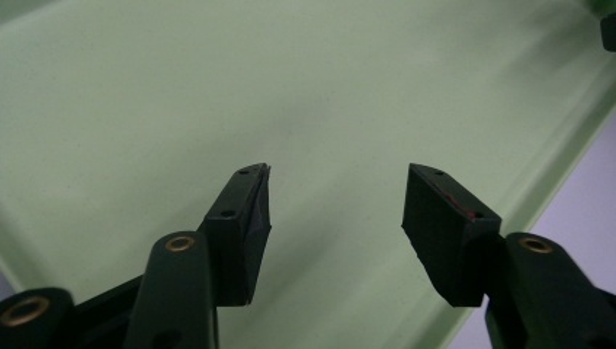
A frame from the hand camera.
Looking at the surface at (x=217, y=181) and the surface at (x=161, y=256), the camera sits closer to the surface at (x=161, y=256).
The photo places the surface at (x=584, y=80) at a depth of 0.275 m.
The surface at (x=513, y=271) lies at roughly 0.062 m from the camera.
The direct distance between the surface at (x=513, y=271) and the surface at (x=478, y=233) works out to 0.012 m.
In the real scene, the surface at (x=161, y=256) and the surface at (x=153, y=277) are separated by 0.006 m, point to point.
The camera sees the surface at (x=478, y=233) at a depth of 0.072 m.
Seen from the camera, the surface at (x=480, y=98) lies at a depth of 0.253 m.
